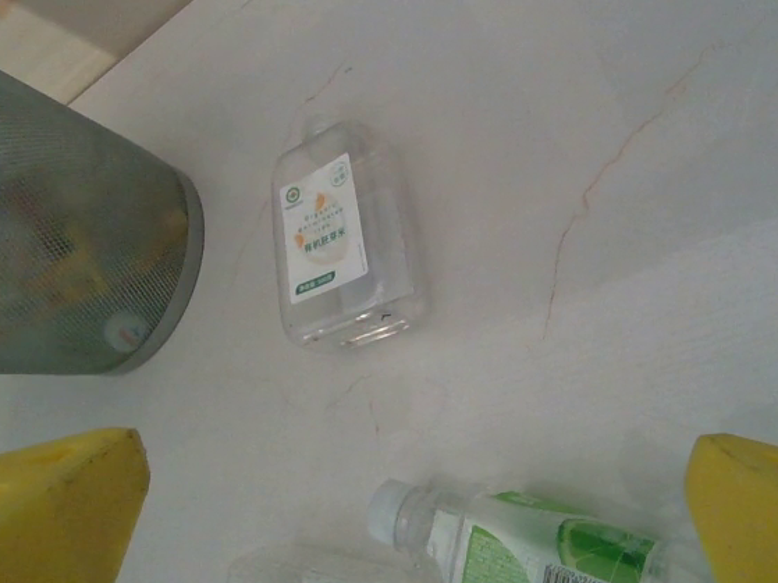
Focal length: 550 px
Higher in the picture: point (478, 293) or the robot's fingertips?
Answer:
point (478, 293)
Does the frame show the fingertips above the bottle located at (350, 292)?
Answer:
no
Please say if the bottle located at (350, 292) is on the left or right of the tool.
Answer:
left
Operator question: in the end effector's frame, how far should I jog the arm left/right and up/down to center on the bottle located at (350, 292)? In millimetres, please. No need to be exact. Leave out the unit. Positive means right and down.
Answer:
-38, 89
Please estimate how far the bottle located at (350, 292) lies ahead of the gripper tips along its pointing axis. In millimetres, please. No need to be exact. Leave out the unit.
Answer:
211
